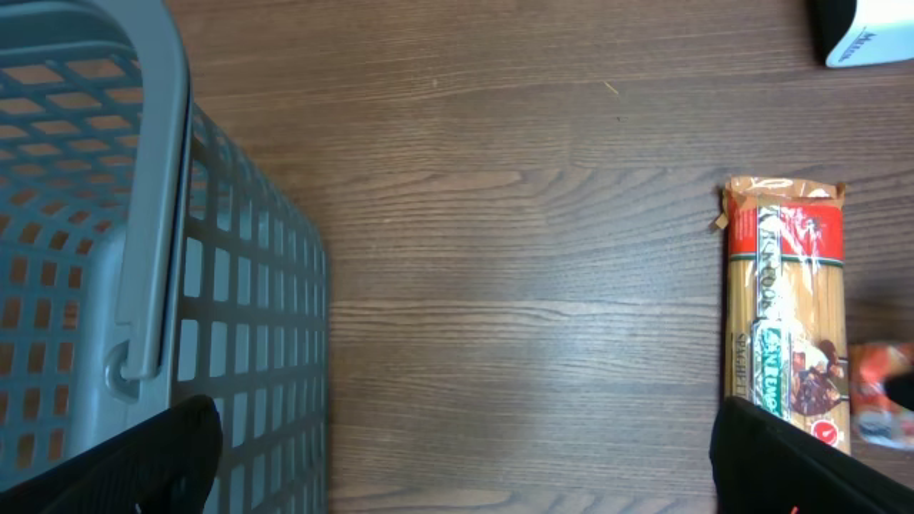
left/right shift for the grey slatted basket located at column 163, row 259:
100 millimetres left.
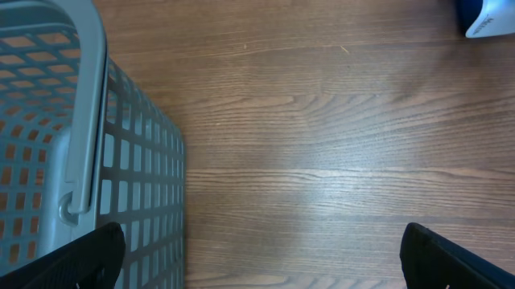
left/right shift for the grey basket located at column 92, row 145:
100 millimetres left.
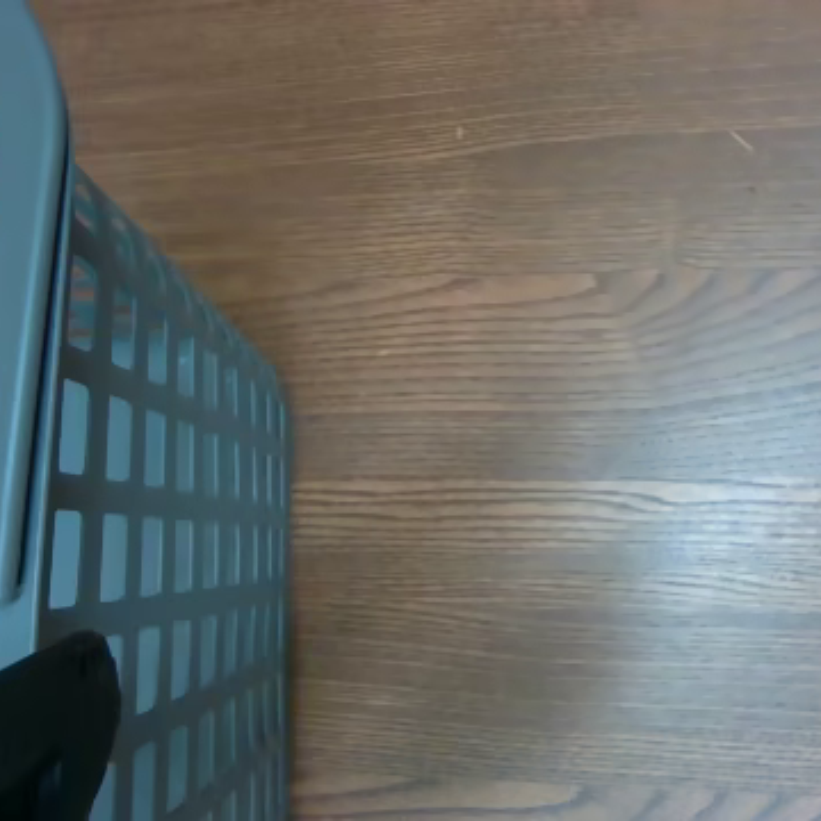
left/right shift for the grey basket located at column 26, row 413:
100 millimetres left.
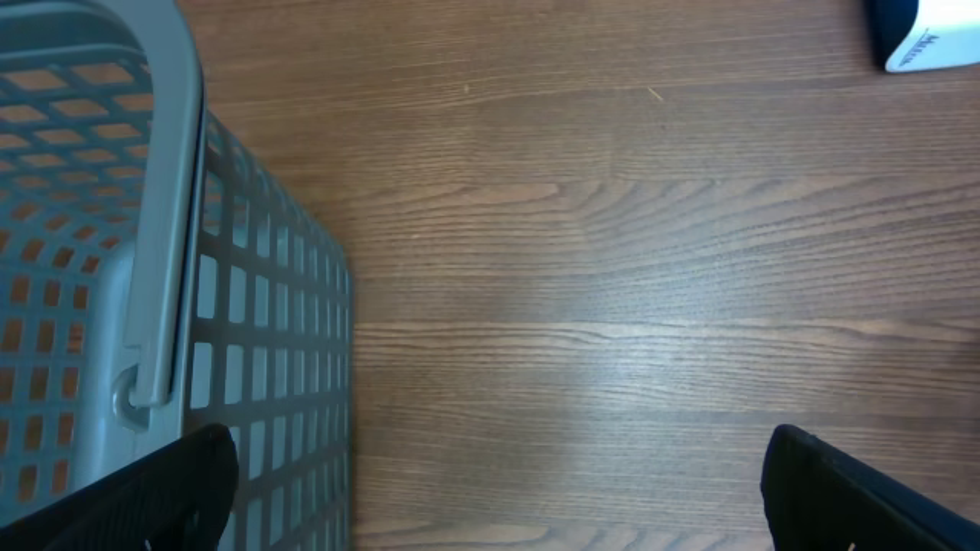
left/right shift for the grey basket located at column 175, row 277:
100 millimetres left.
